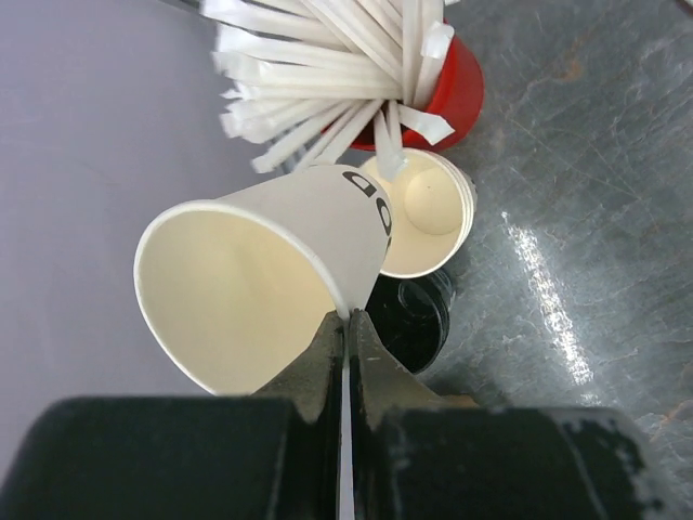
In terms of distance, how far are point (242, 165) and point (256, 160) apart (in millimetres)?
251

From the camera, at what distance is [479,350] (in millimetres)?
437

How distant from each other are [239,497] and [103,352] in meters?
0.318

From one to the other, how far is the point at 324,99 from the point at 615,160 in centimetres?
24.9

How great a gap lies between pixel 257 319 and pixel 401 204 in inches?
9.29

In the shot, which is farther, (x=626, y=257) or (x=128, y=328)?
(x=626, y=257)

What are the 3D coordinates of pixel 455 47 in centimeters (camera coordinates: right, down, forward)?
(6.6, -13.9, 27.2)

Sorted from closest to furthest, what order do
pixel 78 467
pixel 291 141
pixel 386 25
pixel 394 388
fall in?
pixel 78 467 < pixel 394 388 < pixel 386 25 < pixel 291 141

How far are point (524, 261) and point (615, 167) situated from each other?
0.109 m

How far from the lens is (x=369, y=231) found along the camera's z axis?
0.590ft

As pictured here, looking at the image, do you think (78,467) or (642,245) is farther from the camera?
(642,245)

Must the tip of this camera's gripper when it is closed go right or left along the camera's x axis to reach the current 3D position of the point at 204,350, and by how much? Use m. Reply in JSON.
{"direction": "left", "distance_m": 0.059}

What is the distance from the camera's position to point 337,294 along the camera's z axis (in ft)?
0.435

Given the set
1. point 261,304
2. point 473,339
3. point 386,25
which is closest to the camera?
point 261,304

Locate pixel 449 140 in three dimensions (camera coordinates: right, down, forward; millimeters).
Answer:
(87, -108, 378)

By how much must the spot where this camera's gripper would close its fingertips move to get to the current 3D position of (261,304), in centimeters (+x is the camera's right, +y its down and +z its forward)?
(-3.9, 0.1, 4.3)

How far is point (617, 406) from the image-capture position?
15.45 inches

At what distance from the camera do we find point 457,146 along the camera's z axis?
15.86 inches

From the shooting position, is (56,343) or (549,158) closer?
(56,343)

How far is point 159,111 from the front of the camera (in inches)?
16.26

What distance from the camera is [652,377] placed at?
0.375m

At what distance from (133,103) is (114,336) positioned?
0.718 ft

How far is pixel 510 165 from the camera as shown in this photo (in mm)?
387

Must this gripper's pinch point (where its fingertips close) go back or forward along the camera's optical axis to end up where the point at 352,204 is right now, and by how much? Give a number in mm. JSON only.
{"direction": "forward", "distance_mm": 28}

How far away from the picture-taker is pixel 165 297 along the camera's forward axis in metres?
0.163

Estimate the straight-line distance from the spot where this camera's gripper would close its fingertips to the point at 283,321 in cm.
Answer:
5.2

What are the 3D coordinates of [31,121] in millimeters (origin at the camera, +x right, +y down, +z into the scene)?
(-234, -102, 306)
